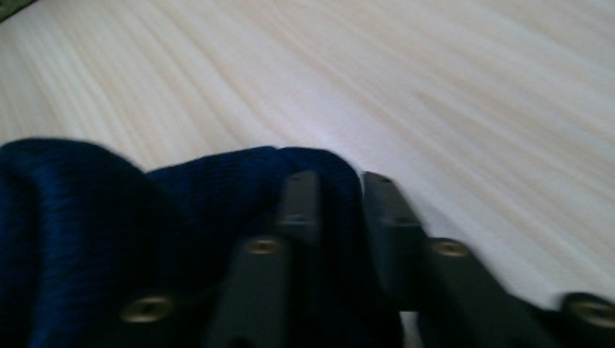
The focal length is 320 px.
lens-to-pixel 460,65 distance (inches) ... 5.6
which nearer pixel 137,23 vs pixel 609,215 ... pixel 609,215
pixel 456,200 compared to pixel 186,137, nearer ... pixel 456,200
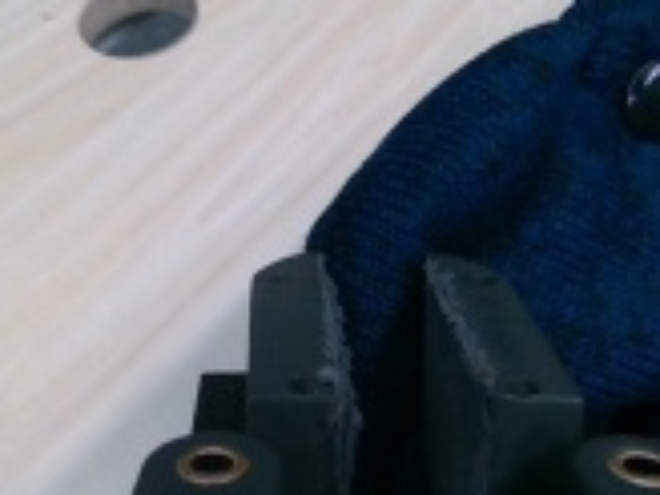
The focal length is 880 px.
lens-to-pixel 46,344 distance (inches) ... 10.9
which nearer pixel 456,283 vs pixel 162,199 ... pixel 456,283
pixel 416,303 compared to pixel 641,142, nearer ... pixel 416,303
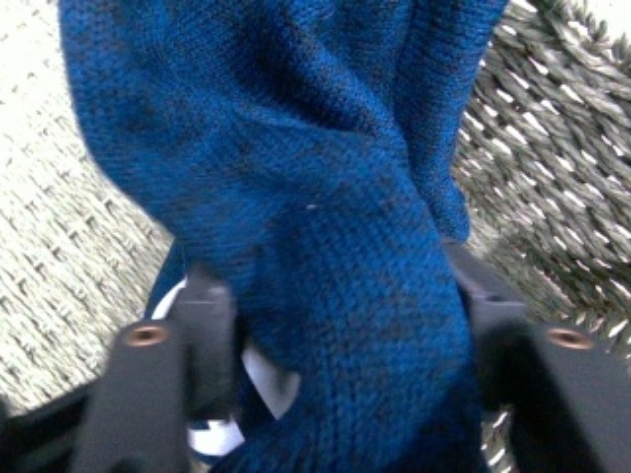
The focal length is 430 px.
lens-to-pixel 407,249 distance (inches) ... 2.9
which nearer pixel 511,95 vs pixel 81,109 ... pixel 81,109
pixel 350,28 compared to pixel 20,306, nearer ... pixel 350,28
